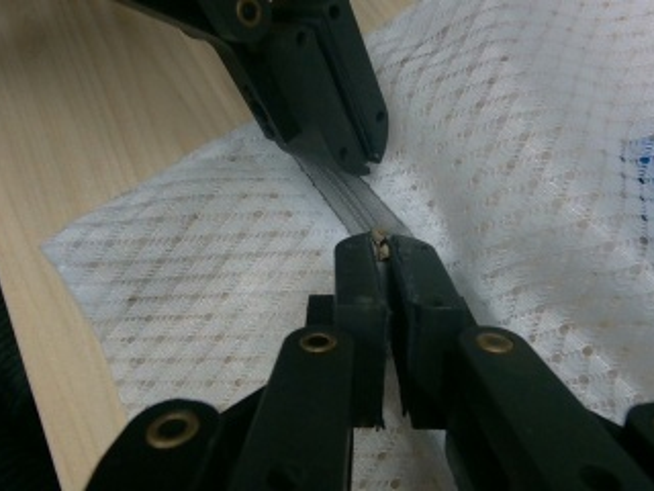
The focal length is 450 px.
Can you tell if the spot at (405, 91) is more than 7 cm away from the camera? yes
Can you tell if the spot at (103, 174) is more than 20 cm away from the camera? no
Can you tell if the spot at (364, 213) is more than 20 cm away from the camera? no
Can you tell if the spot at (135, 70) is more than 6 cm away from the camera? yes
Can you tell if the spot at (109, 240) is more than 7.7 cm away from the camera? yes
